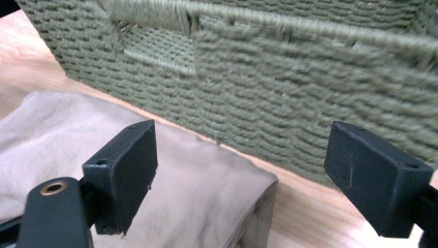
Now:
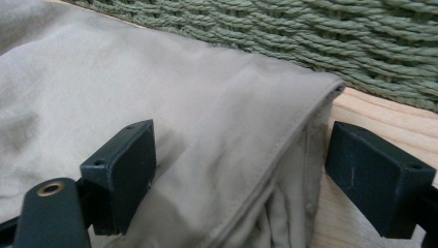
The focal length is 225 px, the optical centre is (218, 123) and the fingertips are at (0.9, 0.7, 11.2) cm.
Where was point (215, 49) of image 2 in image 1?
[202, 143]
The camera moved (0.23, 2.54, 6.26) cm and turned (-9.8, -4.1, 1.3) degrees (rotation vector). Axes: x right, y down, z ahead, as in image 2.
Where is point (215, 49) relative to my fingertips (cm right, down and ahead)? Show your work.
Match in image 1: (202, 143)
Lens distortion: small
With the camera's turn undone = (202, 143) rotated by (9.8, 4.1, -1.3) degrees = (218, 105)
Disparity in y = 105 − 49 = 56 px
Pixels from centre = 105 − 123 = -18 px
Depth = (focal length × move down − pixels from centre × move ahead) / disparity = (225 × 2.54 − (-18) × 6.26) / 56 = (571.5 − (-112.68)) / 56 = 684.18 / 56 = 12.2 cm
Right of the camera = (x − centre x) × depth / focal length = (215 − 218) × 12.2 / 225 = -0.2 cm
Down from the camera = (y − centre y) × depth / focal length = (49 − 123) × 12.2 / 225 = -4.0 cm
Offset = (right, down, depth) − fingertips = (-0.2, -4.0, 12.2) − (0.9, 0.7, 11.2) = (-1.1, -4.7, 1.0) cm
If I closed now, would that point be between the fingertips? no
